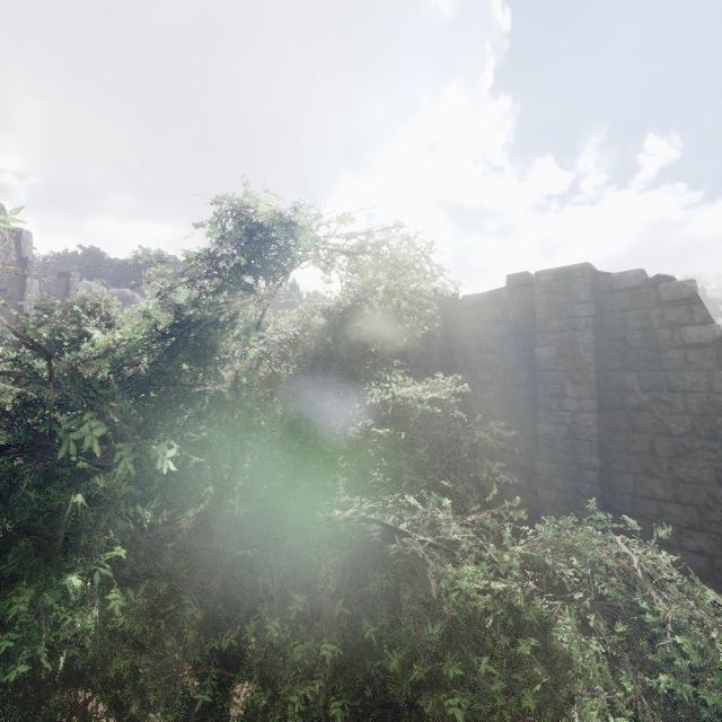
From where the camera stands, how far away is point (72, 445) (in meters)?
1.40

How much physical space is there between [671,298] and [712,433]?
294 centimetres

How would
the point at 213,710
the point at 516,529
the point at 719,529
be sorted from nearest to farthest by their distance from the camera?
the point at 213,710
the point at 719,529
the point at 516,529

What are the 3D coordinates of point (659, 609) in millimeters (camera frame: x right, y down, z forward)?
(1974, 1646, 2389)

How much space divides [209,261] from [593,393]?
8.94 m

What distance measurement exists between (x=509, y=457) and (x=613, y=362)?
12.0 ft

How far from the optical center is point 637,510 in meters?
8.18

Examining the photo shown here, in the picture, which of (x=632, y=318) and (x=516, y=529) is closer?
(x=632, y=318)

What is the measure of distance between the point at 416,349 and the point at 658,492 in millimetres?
7206

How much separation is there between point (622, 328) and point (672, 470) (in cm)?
328

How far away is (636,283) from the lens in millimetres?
8398

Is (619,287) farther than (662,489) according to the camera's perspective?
Yes

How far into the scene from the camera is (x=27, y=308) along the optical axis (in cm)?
3133

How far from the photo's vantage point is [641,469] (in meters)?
8.18

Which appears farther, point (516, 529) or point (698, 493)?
point (516, 529)

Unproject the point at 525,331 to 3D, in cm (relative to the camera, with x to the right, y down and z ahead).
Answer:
(463, -84, 1018)

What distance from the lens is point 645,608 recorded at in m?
2.65

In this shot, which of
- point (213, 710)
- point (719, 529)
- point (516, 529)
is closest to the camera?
point (213, 710)

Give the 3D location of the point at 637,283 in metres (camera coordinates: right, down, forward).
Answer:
(6.43, -1.79, 8.38)

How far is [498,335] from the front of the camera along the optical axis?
10.7 metres

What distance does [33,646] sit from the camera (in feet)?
5.65

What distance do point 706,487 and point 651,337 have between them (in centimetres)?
326

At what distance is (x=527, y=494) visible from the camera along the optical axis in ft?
32.5
